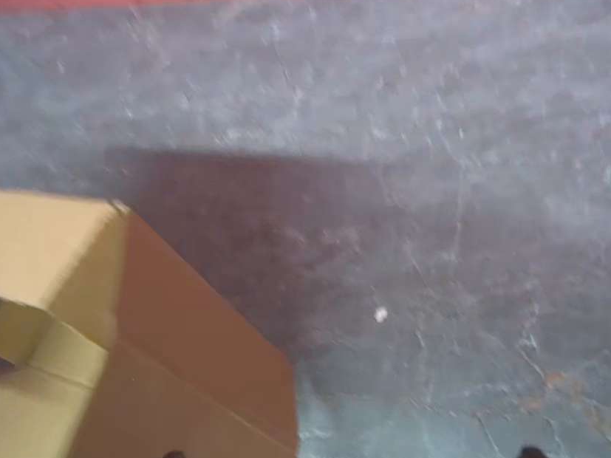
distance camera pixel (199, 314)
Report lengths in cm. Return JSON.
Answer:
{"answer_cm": 20.0}
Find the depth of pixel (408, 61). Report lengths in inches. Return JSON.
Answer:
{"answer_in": 14.9}
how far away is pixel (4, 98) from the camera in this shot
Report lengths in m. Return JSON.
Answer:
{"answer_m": 0.554}
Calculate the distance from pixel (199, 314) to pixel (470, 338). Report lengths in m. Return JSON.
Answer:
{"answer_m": 0.146}
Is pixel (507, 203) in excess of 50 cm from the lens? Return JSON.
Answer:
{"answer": false}
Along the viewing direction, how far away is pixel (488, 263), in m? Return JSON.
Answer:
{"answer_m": 0.280}
